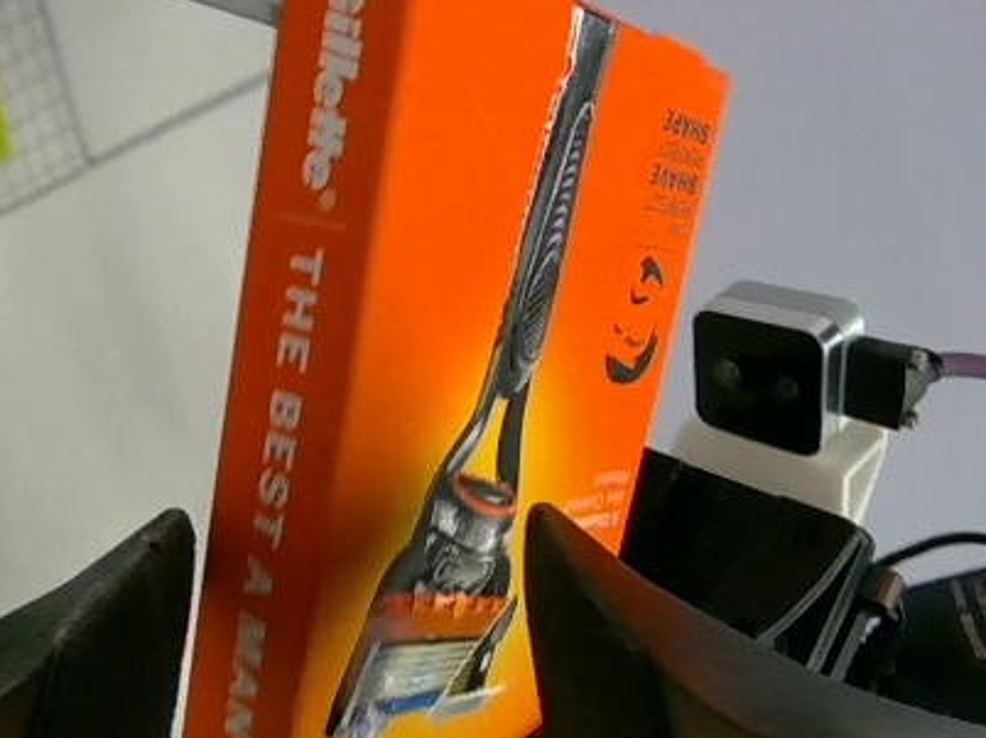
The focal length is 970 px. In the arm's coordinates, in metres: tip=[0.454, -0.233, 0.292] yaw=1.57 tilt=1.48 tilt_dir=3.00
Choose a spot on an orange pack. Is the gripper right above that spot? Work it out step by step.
Orange pack: at (484, 163)
Where the gripper would land: (348, 525)
Gap right in the picture ≈ -0.023 m, after correcting for the viewing angle (in raw pixels, the point is right of the landing spot)
Gap up in the picture ≈ 0.037 m
Picture right, in the arm's axes = (cos(yaw), sin(yaw)) = (cos(1.57), sin(1.57)) = (0.001, 1.000)
Picture up, in the arm's axes = (-sin(yaw), cos(yaw)) = (-1.000, 0.001)
Move = gap right × picture right + gap up × picture up = -0.023 × (0.001, 1.000) + 0.037 × (-1.000, 0.001) = (-0.037, -0.023) m
Goal = tip + move = (0.454, -0.233) + (-0.037, -0.023) = (0.417, -0.256) m
Distance to move = √((-0.037)² + (-0.023)²) = 0.044 m
Lined up (within 0.02 m)? 0.044 ≥ 0.02, so no
